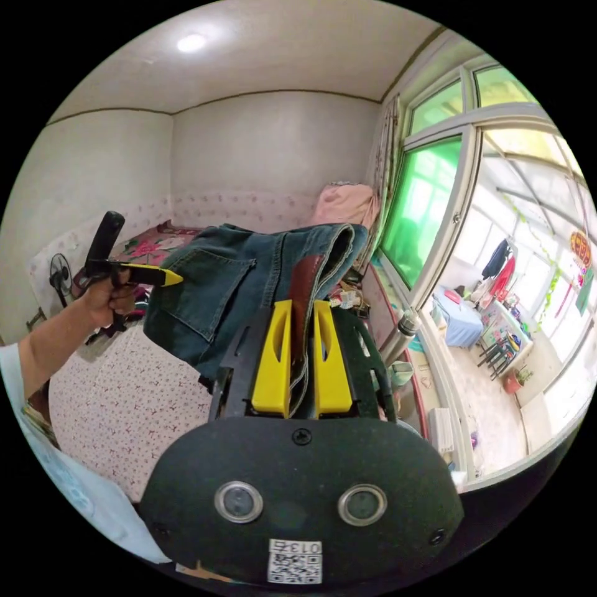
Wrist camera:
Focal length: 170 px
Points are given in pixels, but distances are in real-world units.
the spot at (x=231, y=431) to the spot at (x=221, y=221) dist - 3.00 metres.
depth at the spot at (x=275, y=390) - 0.06 metres.
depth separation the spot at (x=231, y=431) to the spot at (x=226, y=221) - 2.37 metres.
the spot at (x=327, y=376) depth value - 0.07 metres.
